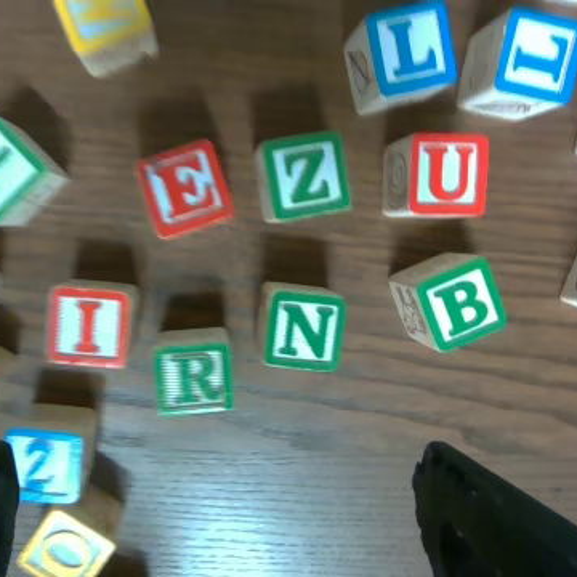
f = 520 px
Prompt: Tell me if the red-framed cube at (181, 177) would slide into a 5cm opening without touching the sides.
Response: yes

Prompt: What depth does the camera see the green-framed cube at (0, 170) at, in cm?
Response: It's about 19.0cm away.

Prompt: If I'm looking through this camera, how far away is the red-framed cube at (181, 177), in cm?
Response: 19.2cm or so.

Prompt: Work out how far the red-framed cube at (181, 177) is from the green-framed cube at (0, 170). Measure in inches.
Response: ~2.6in

